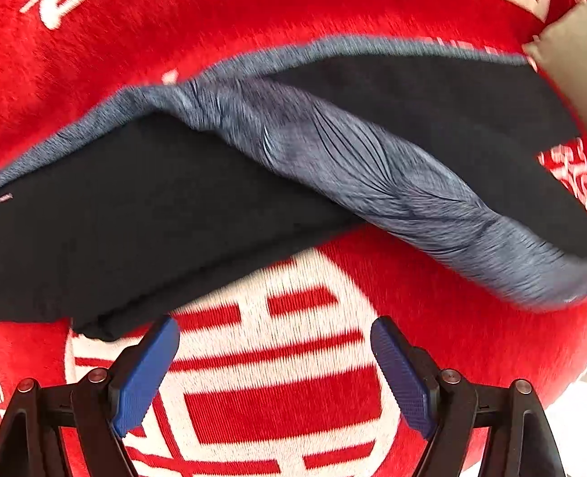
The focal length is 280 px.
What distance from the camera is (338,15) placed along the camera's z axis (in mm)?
269

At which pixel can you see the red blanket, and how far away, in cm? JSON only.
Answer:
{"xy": [253, 2], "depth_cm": 23.5}

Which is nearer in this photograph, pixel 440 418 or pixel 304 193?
pixel 440 418

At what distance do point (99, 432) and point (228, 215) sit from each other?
16.2cm

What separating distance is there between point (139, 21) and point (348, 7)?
255 millimetres

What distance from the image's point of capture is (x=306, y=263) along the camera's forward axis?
0.21 m

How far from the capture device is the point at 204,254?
0.19 meters

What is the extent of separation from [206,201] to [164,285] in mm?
71

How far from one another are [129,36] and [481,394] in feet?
1.37

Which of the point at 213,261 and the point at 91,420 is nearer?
the point at 91,420

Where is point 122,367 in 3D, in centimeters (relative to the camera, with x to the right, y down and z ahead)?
(-5.7, 4.4, 7.4)

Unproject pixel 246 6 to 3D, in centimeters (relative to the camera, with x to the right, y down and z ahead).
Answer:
(-4.8, -27.0, 23.8)

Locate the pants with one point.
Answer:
(145, 214)

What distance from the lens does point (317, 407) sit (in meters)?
0.19

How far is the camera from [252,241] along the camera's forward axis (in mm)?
190

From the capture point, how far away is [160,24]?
226mm

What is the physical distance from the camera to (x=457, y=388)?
0.226 feet

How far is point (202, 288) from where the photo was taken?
19.1 centimetres
